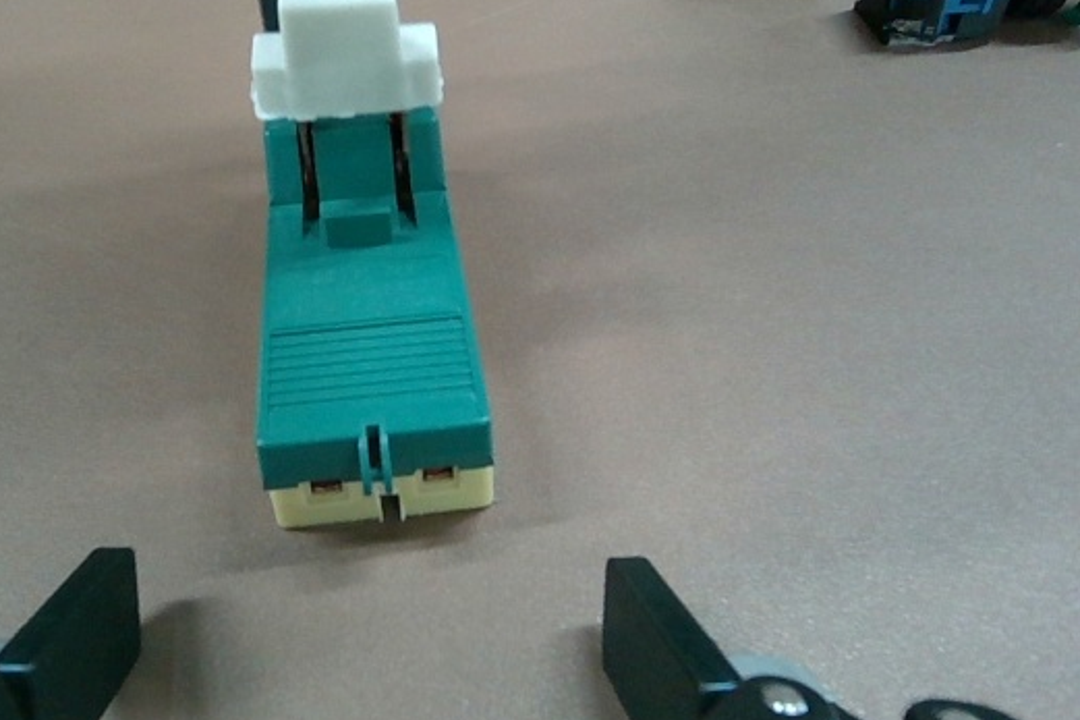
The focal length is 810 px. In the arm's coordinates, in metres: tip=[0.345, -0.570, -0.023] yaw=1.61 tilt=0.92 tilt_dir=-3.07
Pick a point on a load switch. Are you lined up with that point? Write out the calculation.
Load switch: pixel (372, 357)
Going straight down, the gripper lands at: (374, 597)
Error right in the image ≈ 0.002 m
Error up in the image ≈ 0.028 m
Image right, in the arm's axes = (cos(yaw), sin(yaw)) = (cos(1.61), sin(1.61)) = (-0.039, 0.999)
Image up, in the arm's axes = (-sin(yaw), cos(yaw)) = (-0.999, -0.039)
Move = error right × image right + error up × image up = 0.002 × (-0.039, 0.999) + 0.028 × (-0.999, -0.039) = (-0.028, 0.001) m
Target = tip + move = (0.345, -0.570) + (-0.028, 0.001) = (0.317, -0.569) m
Length of the move = √((-0.028)² + 0.001²) = 0.028 m
Lined up (within 0.02 m)? 0.028 ≥ 0.02, so no
